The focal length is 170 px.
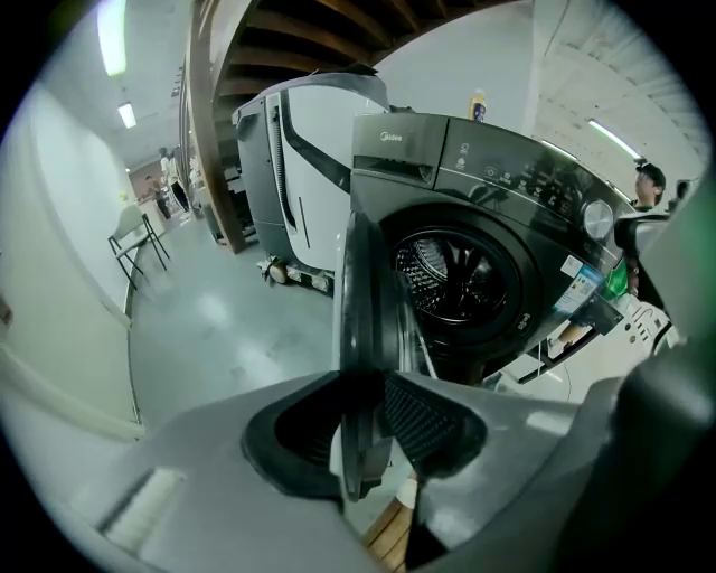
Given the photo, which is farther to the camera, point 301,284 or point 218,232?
point 218,232

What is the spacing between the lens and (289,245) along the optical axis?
78.8 cm

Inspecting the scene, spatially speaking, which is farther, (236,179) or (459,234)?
(236,179)

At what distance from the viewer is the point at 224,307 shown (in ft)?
2.947

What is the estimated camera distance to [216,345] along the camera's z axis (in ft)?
2.379

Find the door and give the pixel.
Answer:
[365,291]

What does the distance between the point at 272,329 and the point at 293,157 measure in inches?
31.28

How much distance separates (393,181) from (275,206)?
0.588 m

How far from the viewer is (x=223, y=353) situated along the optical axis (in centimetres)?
69.9

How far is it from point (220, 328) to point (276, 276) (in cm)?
45.8

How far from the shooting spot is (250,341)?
75.7cm

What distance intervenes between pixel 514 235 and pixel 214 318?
52.74 inches

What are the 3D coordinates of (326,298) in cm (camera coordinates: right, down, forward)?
(-19.8, 6.5, 97.5)

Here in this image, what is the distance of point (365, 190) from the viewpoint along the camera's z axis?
1.167 ft

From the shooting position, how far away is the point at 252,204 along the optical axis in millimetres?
720

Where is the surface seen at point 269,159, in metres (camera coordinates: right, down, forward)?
(-0.359, -0.507, 0.527)

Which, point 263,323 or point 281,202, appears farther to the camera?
point 263,323

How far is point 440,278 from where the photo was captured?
792 millimetres
